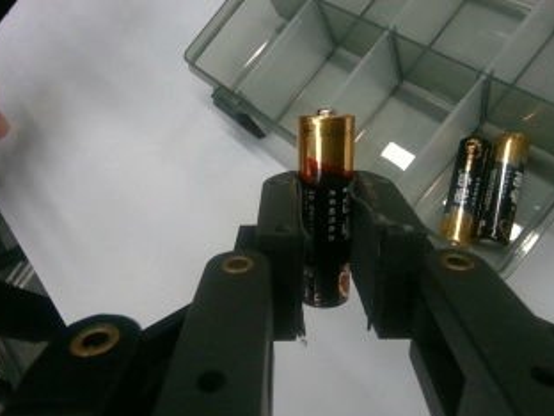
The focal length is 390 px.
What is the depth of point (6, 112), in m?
0.351
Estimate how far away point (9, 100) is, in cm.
35.5
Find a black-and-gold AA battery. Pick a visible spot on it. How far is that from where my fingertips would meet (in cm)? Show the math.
Where the fingertips would meet: pixel (326, 235), depth ≈ 11.2 cm
Black-and-gold AA battery: pixel (512, 143), depth ≈ 16.6 cm
Ahead = object depth - fingertip depth = 16.6 - 11.2 = 5.4 cm
Right of the fingertips ≈ 8.4 cm
Down from the fingertips ≈ -3.7 cm
Distance = √(ahead² + right² + down²) = √(5.4² + 8.4² + (-3.7)²) = 10.6 cm
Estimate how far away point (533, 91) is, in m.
0.182
